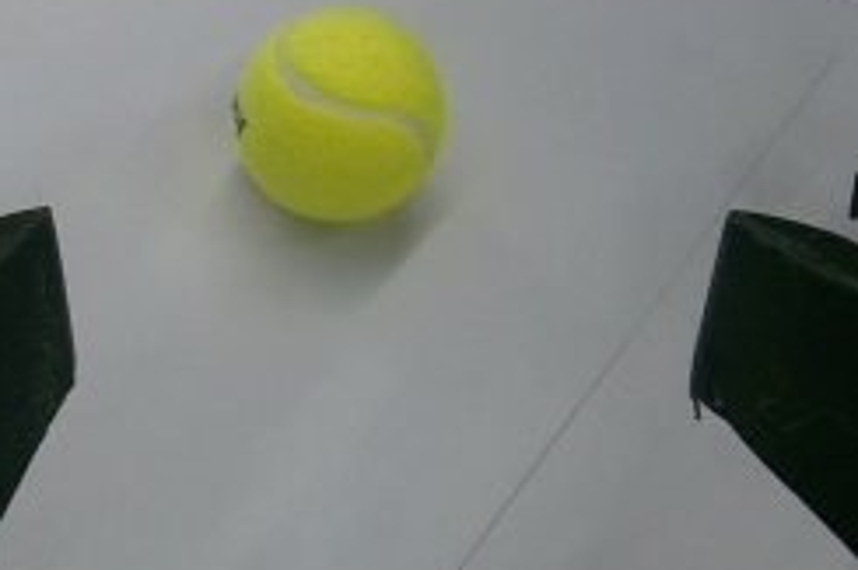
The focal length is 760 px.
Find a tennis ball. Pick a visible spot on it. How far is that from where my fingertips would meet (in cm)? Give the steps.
Where the fingertips would meet: at (369, 282), depth ≈ 10.8 cm
Tennis ball: at (337, 106), depth ≈ 21.3 cm
Forward = object depth - fingertip depth = 21.3 - 10.8 = 10.5 cm
Right of the fingertips ≈ -0.4 cm
Down from the fingertips ≈ -5.4 cm
Distance = √(forward² + right² + down²) = √(10.5² + (-0.4)² + (-5.4)²) = 11.8 cm
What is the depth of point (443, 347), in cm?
24.4
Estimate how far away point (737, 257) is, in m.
0.090
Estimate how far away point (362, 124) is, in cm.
21.5
